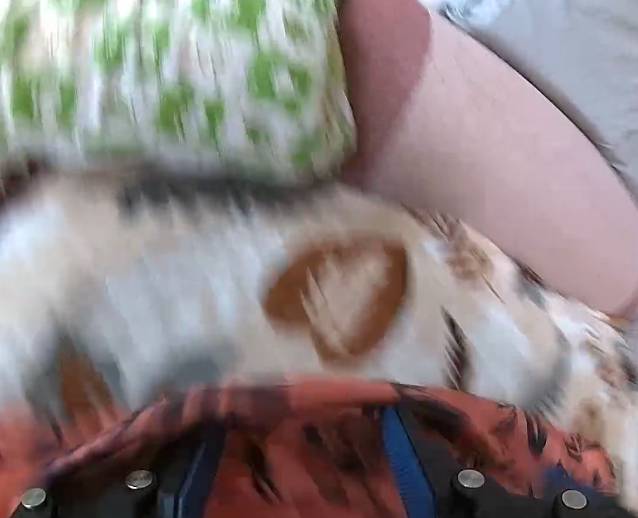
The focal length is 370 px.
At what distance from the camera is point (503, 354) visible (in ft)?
1.032

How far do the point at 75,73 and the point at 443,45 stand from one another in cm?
35.6

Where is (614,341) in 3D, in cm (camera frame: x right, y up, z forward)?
(53.8, -12.3, 49.9)

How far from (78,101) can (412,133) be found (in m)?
0.305

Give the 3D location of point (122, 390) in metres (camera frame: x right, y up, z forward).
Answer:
(-0.100, -0.064, 0.159)

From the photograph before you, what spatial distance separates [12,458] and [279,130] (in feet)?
0.765

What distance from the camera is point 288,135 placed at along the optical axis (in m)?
0.224

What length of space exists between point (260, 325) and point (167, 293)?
0.195 ft

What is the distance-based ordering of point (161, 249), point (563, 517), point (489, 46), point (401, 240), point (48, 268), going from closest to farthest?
1. point (563, 517)
2. point (48, 268)
3. point (161, 249)
4. point (401, 240)
5. point (489, 46)

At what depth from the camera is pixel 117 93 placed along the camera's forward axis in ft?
0.559

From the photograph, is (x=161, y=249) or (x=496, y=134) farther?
(x=496, y=134)

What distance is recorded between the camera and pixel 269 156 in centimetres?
23.1

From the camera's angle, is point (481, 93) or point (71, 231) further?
point (481, 93)

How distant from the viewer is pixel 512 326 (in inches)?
13.77

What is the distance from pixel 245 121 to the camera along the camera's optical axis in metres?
0.208

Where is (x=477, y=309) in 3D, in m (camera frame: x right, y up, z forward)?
(0.155, -0.045, 0.337)

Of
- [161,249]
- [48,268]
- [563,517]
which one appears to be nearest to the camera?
[563,517]

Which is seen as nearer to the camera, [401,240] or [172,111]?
[172,111]

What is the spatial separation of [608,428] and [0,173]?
0.677 meters

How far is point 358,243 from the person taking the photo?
31.7cm

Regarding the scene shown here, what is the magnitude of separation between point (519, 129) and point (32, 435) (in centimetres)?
51.7

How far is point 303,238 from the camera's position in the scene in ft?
0.937

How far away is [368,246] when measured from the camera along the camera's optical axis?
1.051ft
